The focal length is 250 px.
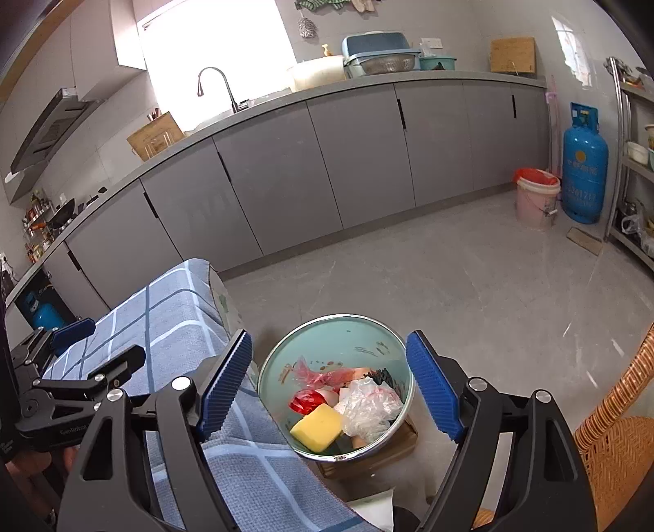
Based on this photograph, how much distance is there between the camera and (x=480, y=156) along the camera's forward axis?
112.5 cm

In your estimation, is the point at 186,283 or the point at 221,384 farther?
the point at 186,283

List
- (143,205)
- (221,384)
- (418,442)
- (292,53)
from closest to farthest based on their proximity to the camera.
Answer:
(221,384), (418,442), (143,205), (292,53)

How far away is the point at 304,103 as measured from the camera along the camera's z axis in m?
0.890

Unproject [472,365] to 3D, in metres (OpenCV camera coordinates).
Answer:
(0.424, 0.282, 0.615)

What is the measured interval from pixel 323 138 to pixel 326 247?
55.4 cm

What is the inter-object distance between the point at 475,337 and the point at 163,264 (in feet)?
4.846

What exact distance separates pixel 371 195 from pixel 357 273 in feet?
1.285

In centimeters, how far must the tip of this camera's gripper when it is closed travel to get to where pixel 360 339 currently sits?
29.2

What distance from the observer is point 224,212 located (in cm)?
109.9

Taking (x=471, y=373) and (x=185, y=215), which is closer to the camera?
(x=471, y=373)

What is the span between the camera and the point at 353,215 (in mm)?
1226

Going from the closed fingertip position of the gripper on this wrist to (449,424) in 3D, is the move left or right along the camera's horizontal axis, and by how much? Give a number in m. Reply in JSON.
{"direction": "right", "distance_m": 0.040}

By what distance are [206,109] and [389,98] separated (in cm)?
111.9

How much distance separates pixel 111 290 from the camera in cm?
119.1

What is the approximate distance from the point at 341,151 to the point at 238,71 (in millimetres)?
940

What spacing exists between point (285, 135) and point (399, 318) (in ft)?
2.819

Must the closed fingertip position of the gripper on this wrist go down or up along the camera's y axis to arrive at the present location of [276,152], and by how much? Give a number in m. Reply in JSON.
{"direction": "up", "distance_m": 0.538}

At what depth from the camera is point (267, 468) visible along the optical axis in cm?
17.1

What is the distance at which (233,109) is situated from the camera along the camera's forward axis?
3.866ft

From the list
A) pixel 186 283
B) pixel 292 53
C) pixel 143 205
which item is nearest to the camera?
pixel 186 283

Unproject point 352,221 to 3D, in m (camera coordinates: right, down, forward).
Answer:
(0.122, -0.238, 1.244)

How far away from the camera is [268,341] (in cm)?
92.1

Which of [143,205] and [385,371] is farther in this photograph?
[143,205]

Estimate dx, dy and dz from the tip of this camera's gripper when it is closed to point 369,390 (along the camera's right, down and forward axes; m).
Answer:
(0.053, 0.120, 0.167)

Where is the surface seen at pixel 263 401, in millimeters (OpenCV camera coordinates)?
(-90, 187, 315)

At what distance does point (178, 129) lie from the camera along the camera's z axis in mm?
1175
